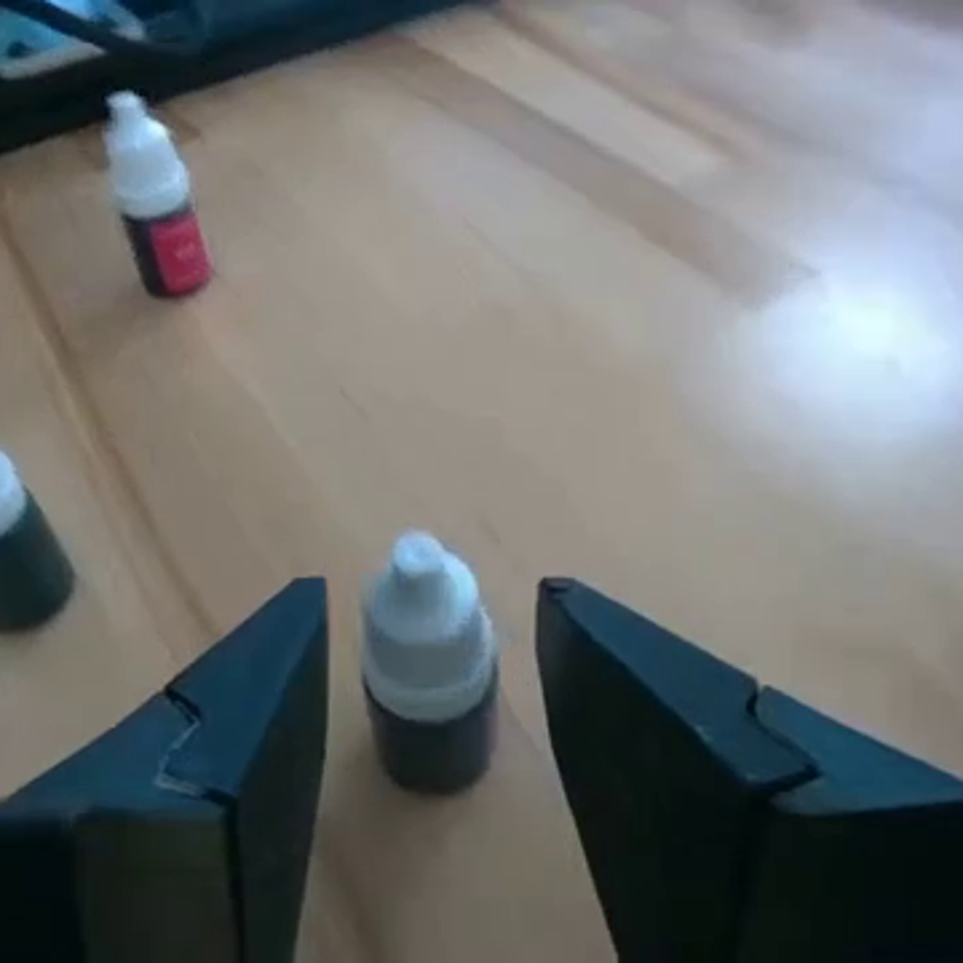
Give me the fingertip distance to the small dark upright bottle at x=432, y=664. The small dark upright bottle at x=432, y=664 is 0.2 inches away.
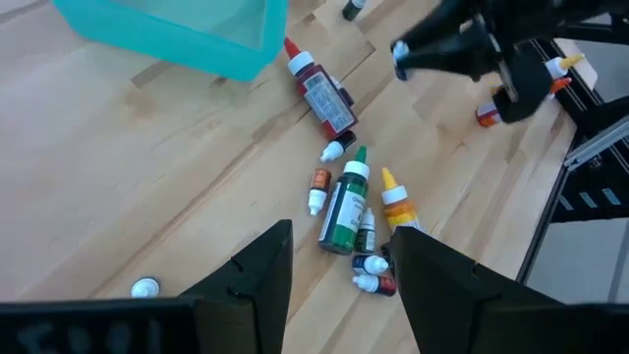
Give me the fingertip distance to the food coloring bottles at x=344, y=210. The food coloring bottles at x=344, y=210 is 8.1 inches away.
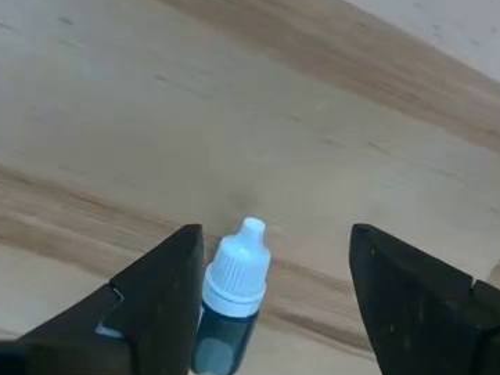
Give me the fingertip distance to the teal bottle at x=223, y=306. The teal bottle at x=223, y=306 is 1.0 inches away.
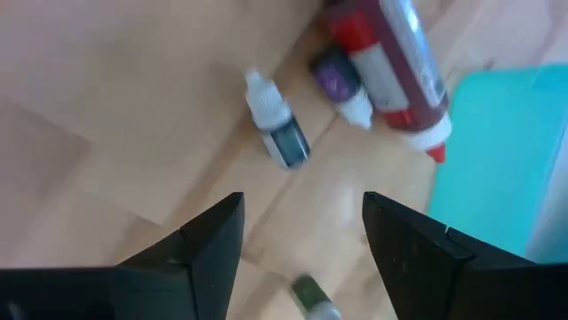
Give me the fingertip distance to the dark small bottle at x=279, y=133. The dark small bottle at x=279, y=133 is 1.6 inches away.
